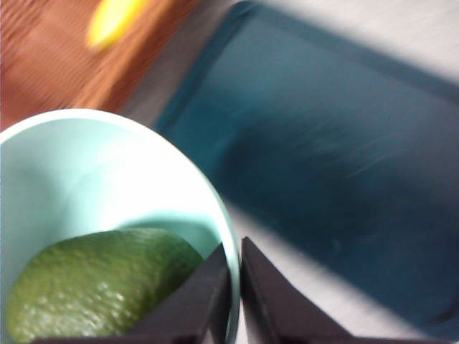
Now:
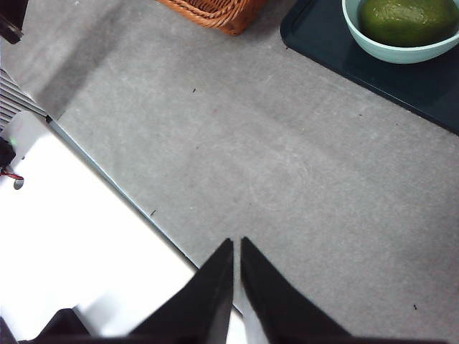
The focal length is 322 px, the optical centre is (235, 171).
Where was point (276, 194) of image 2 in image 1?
out of view
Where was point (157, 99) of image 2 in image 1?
out of view
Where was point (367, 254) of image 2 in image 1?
out of view
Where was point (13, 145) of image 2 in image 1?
out of view
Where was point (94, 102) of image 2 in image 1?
out of view
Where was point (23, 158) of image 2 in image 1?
out of view
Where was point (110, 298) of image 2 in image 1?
out of view
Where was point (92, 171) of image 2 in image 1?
out of view
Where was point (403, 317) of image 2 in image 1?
out of view
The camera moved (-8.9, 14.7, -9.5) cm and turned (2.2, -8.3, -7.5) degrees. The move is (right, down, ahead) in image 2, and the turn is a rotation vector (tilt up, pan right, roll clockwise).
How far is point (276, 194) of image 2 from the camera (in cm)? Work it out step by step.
In image 1: out of view, so can't triangulate
Depth ≈ 33.0 cm
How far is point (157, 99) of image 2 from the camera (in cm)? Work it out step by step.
In image 1: out of view, so can't triangulate
Depth ≈ 41.5 cm
